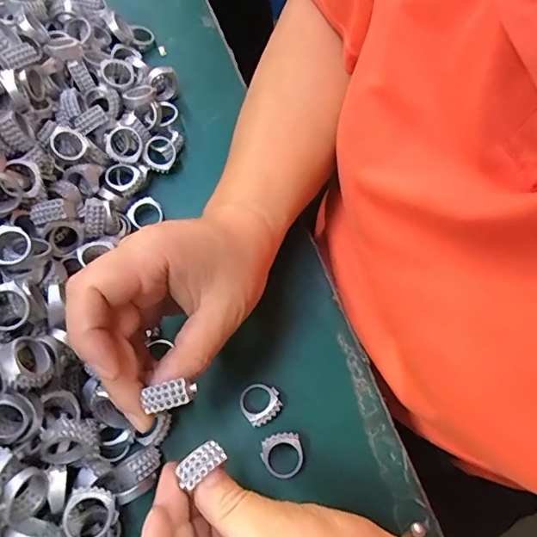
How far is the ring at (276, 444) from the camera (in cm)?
27.0
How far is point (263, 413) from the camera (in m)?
0.28
